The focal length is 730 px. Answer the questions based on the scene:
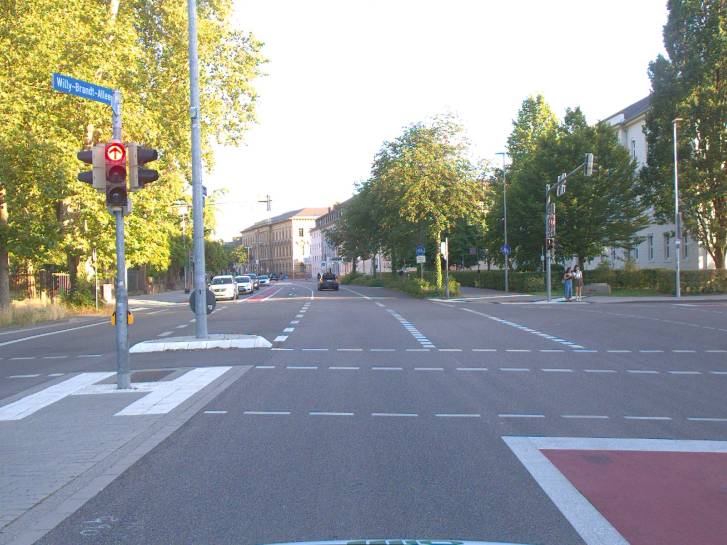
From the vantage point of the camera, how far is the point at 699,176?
130ft

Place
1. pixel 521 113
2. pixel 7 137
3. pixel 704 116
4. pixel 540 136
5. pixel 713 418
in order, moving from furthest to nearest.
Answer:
pixel 521 113 → pixel 540 136 → pixel 704 116 → pixel 7 137 → pixel 713 418

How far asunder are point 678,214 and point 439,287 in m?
13.7

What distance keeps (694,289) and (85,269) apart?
103 ft

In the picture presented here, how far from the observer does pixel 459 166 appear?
4245 cm

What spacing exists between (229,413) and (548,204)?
132 ft

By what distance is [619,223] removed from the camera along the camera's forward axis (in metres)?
43.6

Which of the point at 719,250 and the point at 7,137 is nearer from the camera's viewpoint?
the point at 7,137

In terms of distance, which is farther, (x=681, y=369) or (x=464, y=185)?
(x=464, y=185)

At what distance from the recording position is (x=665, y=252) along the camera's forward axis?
57.7 meters

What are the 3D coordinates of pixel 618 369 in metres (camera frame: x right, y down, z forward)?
(4.19, 1.51, 12.05)

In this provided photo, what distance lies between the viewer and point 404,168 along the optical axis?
140ft

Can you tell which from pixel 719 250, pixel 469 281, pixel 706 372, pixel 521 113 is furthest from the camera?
pixel 469 281

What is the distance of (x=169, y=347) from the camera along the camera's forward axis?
15.4 metres

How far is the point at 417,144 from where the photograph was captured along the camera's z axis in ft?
140

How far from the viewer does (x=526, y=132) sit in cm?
5443

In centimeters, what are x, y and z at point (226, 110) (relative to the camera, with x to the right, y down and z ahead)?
(-756, -853, 4041)

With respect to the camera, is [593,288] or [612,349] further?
[593,288]

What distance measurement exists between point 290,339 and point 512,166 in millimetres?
40613

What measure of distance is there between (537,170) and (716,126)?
1223cm

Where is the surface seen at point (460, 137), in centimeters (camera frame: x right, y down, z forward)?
(582, -776, 4422)

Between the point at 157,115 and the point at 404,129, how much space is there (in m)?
18.0

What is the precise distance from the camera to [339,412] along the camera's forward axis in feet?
26.5
